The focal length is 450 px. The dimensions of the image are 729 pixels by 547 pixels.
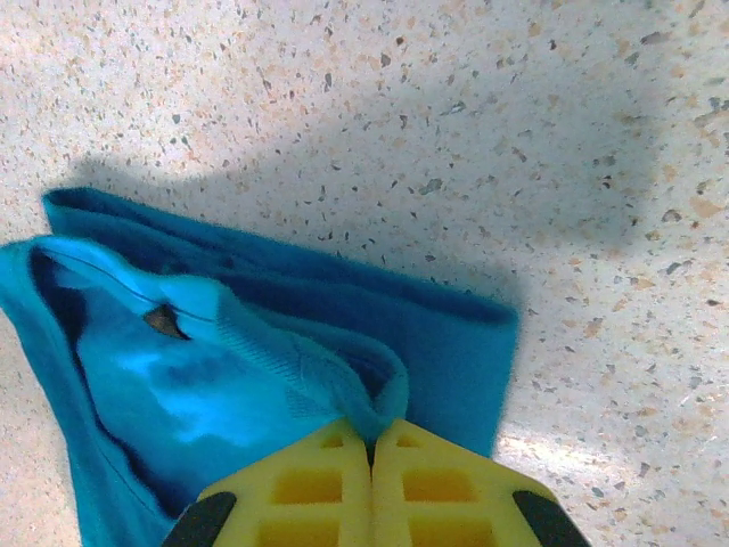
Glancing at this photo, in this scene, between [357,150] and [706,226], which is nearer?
[706,226]

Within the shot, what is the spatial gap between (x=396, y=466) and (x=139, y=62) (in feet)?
0.598

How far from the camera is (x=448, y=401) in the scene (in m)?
0.138

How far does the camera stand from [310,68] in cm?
13.9

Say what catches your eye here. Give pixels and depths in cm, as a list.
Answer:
- cloth (206, 389): 17.0 cm

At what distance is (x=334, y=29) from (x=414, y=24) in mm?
26

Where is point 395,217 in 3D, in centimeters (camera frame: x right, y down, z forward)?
(0.9, -1.9, 13.8)

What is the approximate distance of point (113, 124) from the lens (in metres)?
0.193

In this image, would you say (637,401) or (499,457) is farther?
(499,457)

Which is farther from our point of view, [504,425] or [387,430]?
[504,425]

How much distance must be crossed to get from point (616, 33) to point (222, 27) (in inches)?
4.79

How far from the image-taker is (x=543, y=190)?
0.380ft

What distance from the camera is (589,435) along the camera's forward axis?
0.127 meters

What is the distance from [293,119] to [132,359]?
119mm

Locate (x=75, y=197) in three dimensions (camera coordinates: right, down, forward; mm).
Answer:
(-137, -38, 208)

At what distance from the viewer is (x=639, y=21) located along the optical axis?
0.097 m

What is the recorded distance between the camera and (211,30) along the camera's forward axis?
0.154m

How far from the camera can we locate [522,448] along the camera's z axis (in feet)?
0.452
